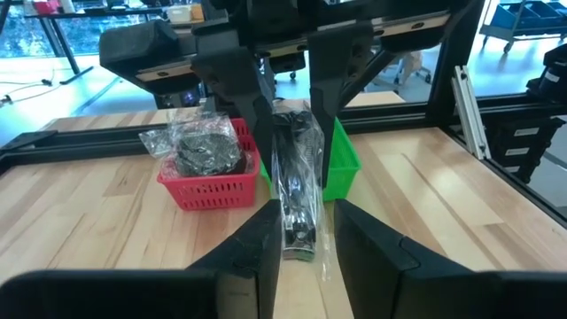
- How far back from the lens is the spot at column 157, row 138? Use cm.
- 34.4 cm
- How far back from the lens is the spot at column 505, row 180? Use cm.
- 37.9 cm
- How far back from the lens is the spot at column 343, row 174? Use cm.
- 32.2 cm
